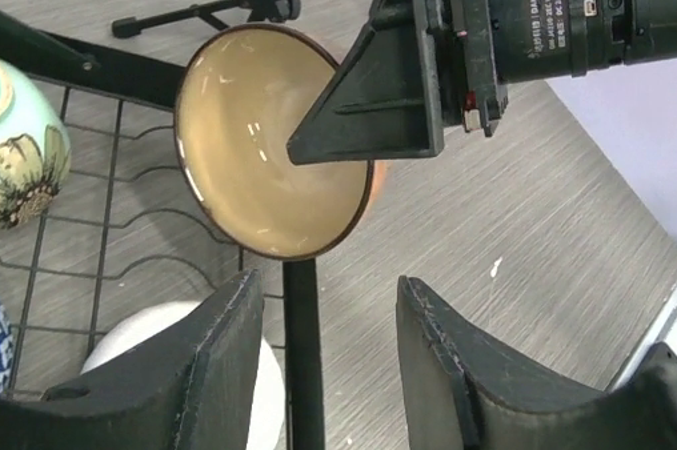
How close are the fingertips to the white bowl near (268, 412), distance-wise?
=> 18.8 cm
For alignment with the tan bowl near (284, 207), is a left correction of the hand required? True or false?
=> true
How far in front of the end effector tip, along its axis, is the tan bowl near (284, 207)?
=> 14.0 cm
